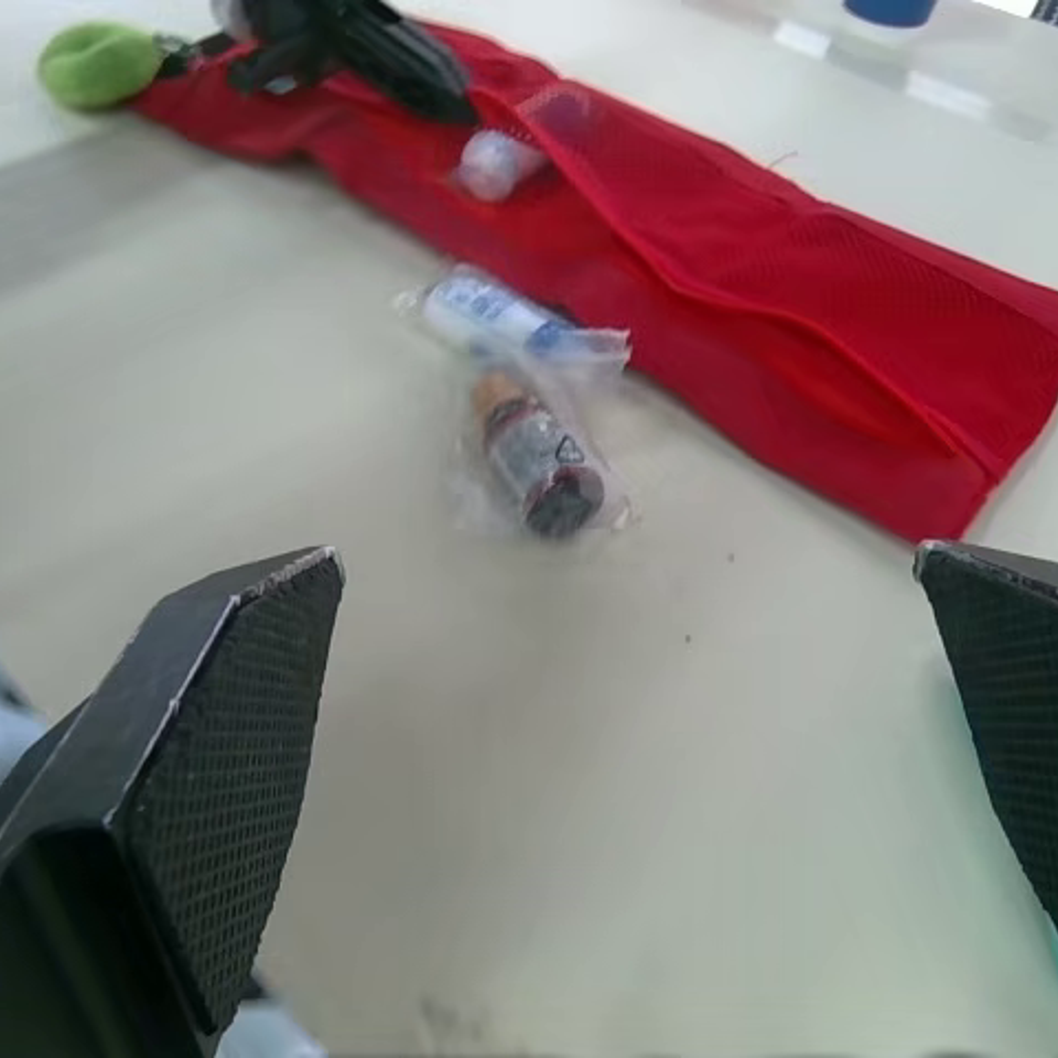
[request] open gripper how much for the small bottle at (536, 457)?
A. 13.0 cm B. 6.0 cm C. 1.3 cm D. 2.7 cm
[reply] D.
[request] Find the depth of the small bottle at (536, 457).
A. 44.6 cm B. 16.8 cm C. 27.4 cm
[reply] C.
